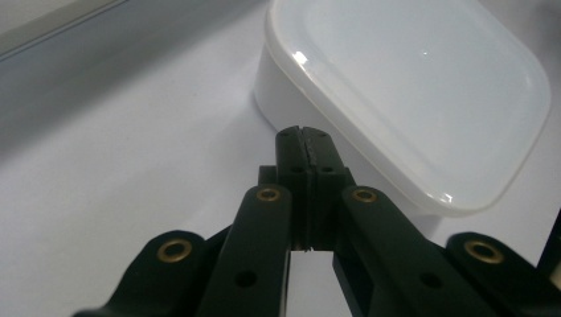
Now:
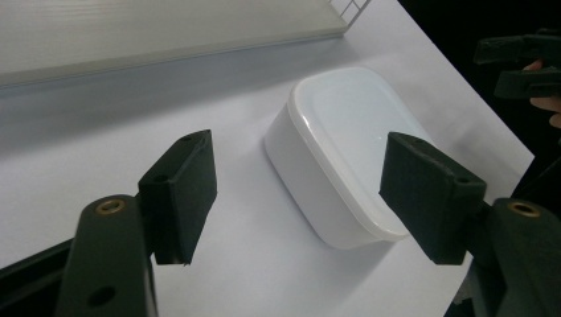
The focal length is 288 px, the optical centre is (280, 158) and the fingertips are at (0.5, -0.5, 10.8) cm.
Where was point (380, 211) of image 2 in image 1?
[438, 176]
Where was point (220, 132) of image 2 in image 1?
[193, 98]
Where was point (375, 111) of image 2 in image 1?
[409, 10]
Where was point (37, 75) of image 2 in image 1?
out of view
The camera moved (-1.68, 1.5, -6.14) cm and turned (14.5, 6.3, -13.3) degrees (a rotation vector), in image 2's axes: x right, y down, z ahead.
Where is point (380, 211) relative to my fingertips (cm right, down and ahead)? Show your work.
Same point in image 1: (438, 176)
Lens distortion: small
Without the rotation = (438, 176) rotated by (-14.5, -6.3, 13.3) degrees = (391, 282)
Shift in y = 282 - 211 = 71 px
Pixels from centre = 282 - 158 = 124 px
Depth = (focal length · move down - pixels from centre · move ahead) / shift = (288 · 1.5 - 124 · (-6.14)) / 71 = (432 - (-761.36)) / 71 = 1193.36 / 71 = 16.8 cm
Right of the camera = (x - centre x) · depth / focal length = (380 - 280) · 16.8 / 288 = 5.8 cm
Down from the camera = (y - centre y) · depth / focal length = (211 - 158) · 16.8 / 288 = 3.1 cm
Offset = (right, down, depth) - fingertips = (5.8, 3.1, 16.8) - (0.5, -0.5, 10.8) = (5.3, 3.6, 6.0) cm
Between the fingers? no
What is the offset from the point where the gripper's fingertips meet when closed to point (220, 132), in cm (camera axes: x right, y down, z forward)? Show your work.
Same point in image 1: (193, 98)
Lens distortion: small
Without the rotation = (193, 98) rotated by (-14.5, -6.3, 13.3) degrees = (168, 148)
Shift in x = 168 - 220 = -52 px
Pixels from centre = 168 - 280 = -112 px
Depth = (focal length · move right - pixels from centre · move ahead) / shift = (288 · (-1.68) - (-112) · (-6.14)) / (-52) = (-483.84 - 687.68) / (-52) = -1171.52 / (-52) = 22.5 cm
Right of the camera = (x - centre x) · depth / focal length = (220 - 280) · 22.5 / 288 = -4.7 cm
Down from the camera = (y - centre y) · depth / focal length = (132 - 158) · 22.5 / 288 = -2.0 cm
Offset = (right, down, depth) - fingertips = (-4.7, -2.0, 22.5) - (0.5, -0.5, 10.8) = (-5.2, -1.5, 11.7) cm
Between the fingers? no
